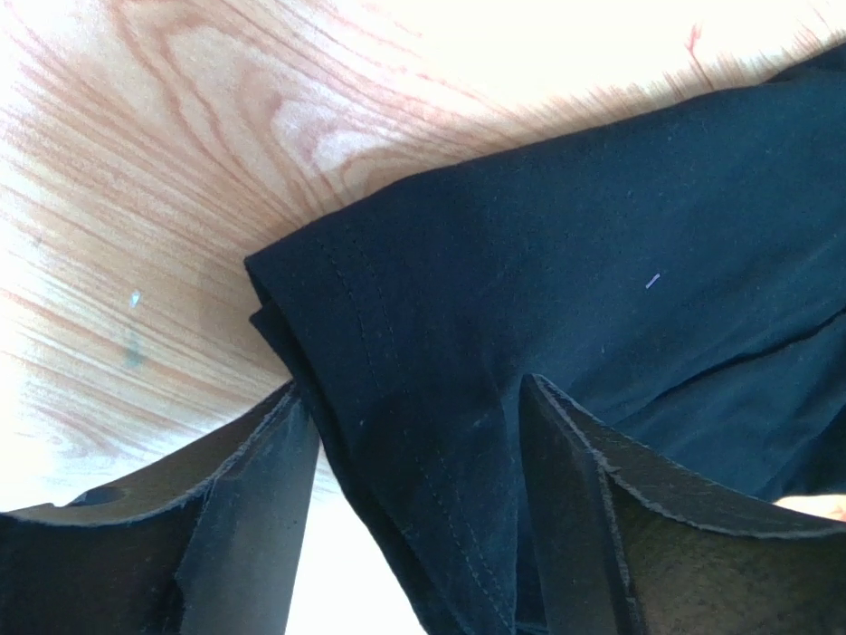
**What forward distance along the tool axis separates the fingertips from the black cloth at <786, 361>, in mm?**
It's 69 mm.

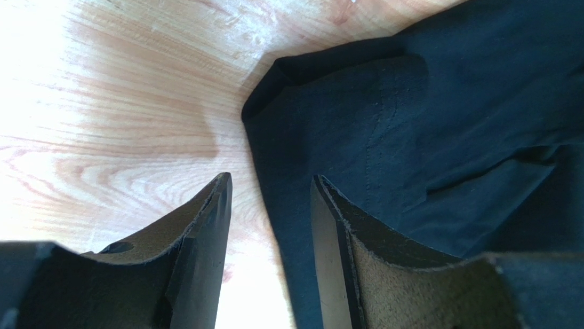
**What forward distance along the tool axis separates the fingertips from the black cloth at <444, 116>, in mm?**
It's 60 mm.

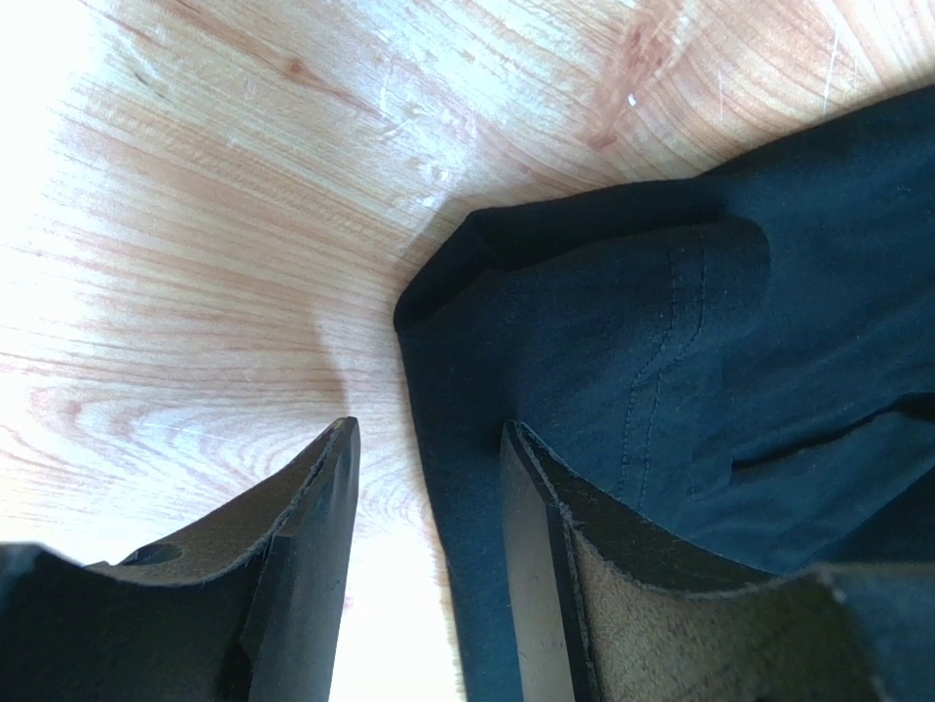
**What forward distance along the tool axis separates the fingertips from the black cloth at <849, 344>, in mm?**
It's 55 mm.

